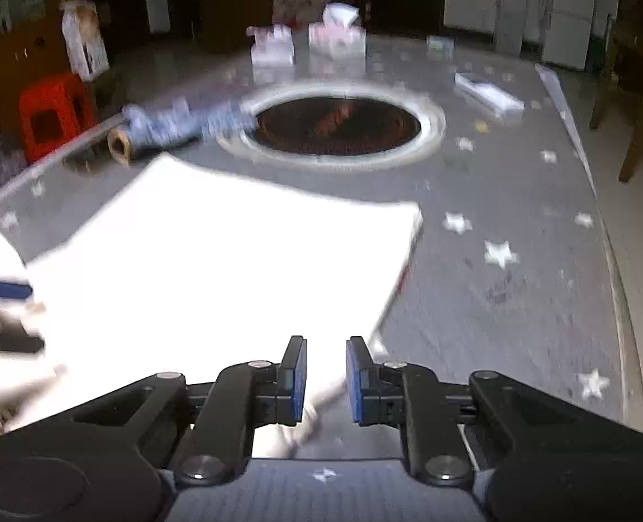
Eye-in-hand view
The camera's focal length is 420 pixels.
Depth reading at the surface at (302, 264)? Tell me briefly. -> In this image, the depth of the surface at (302, 264) is roughly 305 millimetres.
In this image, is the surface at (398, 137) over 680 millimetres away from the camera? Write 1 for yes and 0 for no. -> 0
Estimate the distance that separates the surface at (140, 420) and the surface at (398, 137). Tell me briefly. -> The surface at (140, 420) and the surface at (398, 137) sit about 487 millimetres from each other.
